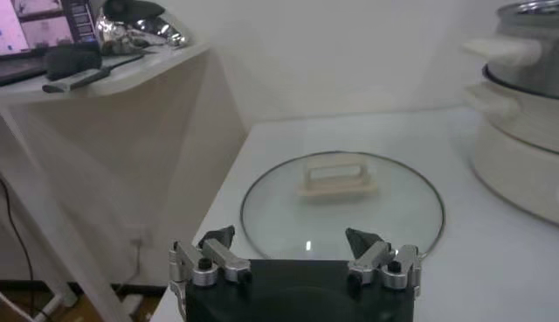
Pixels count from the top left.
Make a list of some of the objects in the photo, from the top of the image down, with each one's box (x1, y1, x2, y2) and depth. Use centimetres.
1. laptop: [0, 0, 97, 86], 64.3 cm
2. white desk: [0, 42, 208, 322], 76.0 cm
3. black plastic object: [45, 46, 102, 80], 41.5 cm
4. white desk: [195, 108, 559, 322], 30.2 cm
5. glass pot lid: [241, 151, 445, 260], 41.5 cm
6. white power plug: [126, 224, 150, 246], 100.7 cm

